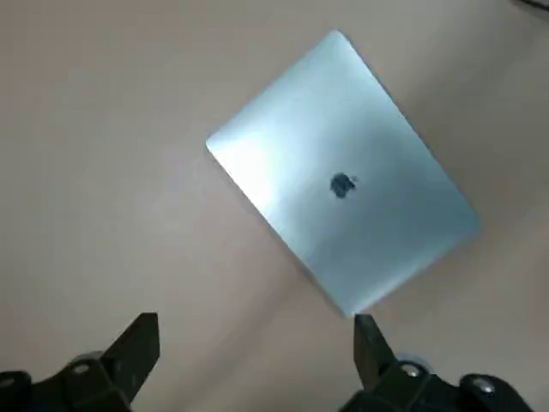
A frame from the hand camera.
What's the camera's distance to the laptop at x=343, y=172?
a: 42.2 centimeters
b: 90.8 centimeters
c: 195.3 centimeters
-> a
What depth does the camera see the point at x=133, y=370 at?
a: 11.7 centimeters
b: 8.1 centimeters
-> a
How far is the laptop at x=343, y=172 from the point at x=346, y=141?
a: 3.9 centimeters
b: 7.7 centimeters
-> a
Camera-to-point at x=422, y=345 range?
a: 45.7 centimeters
b: 82.9 centimeters
-> a
Guess how far the point at x=515, y=162 is from the lens.
a: 40.7 centimeters
b: 63.4 centimeters
-> a
Check: the point at x=33, y=26 nearer than 20 centimeters to camera?
a: Yes
b: No
-> b
Checking: how far is the point at x=181, y=61 from my camera right now?
a: 59.3 centimeters
b: 121.9 centimeters
c: 85.0 centimeters
d: 41.3 centimeters
-> d
What's the 3D distance the point at x=181, y=61 to the point at x=422, y=345?
a: 24.7 centimeters
b: 49.4 centimeters
-> b
